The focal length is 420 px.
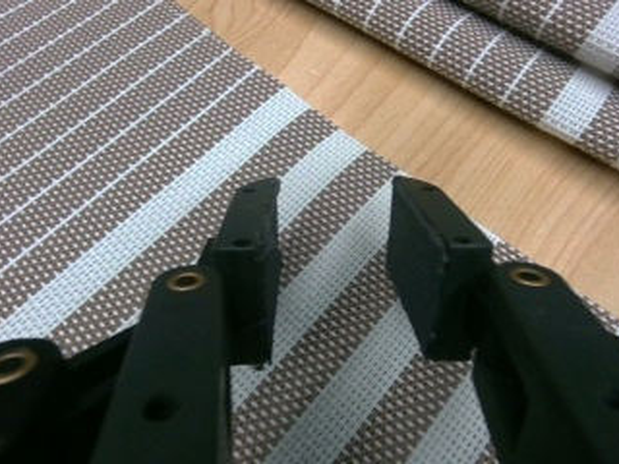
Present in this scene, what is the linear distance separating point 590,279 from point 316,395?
77 mm

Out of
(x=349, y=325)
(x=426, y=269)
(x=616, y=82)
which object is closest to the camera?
(x=426, y=269)

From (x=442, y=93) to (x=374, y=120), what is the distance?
26 millimetres

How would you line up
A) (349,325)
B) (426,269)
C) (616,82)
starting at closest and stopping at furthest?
(426,269)
(349,325)
(616,82)

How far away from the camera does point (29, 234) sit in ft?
0.36

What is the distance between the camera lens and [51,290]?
104 mm

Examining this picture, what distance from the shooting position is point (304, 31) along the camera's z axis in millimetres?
150

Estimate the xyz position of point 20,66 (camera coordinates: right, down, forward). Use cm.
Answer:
(-9.8, -5.6, 14.0)

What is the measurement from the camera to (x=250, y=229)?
79 mm

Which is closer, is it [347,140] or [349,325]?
[349,325]

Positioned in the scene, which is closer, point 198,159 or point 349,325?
point 349,325

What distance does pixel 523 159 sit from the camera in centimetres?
12.5

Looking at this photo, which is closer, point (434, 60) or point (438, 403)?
point (438, 403)

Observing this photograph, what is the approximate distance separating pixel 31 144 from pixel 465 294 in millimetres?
128

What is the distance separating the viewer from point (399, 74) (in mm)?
141

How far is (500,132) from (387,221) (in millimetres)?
50

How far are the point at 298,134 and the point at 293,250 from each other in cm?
3.9

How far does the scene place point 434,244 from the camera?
0.08 meters

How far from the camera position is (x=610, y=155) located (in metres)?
0.12

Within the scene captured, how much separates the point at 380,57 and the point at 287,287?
89 millimetres

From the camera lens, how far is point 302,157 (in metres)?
0.12

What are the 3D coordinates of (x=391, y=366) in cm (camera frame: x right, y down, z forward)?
(1.9, 3.1, 9.7)

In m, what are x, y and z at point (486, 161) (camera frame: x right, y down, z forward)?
(0.053, -0.021, 0.125)
